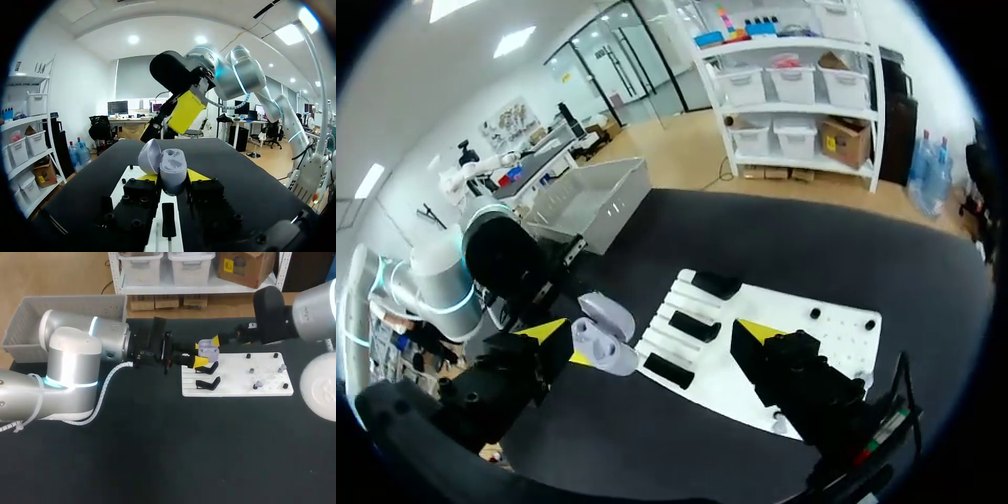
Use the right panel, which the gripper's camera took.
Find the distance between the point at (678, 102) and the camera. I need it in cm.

around 306.1 cm

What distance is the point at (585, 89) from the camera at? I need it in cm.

around 347.3 cm

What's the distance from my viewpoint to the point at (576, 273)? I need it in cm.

around 43.1 cm

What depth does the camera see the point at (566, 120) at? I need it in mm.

around 3215 mm

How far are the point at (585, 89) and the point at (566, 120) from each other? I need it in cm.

around 96.5 cm

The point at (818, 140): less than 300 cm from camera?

yep

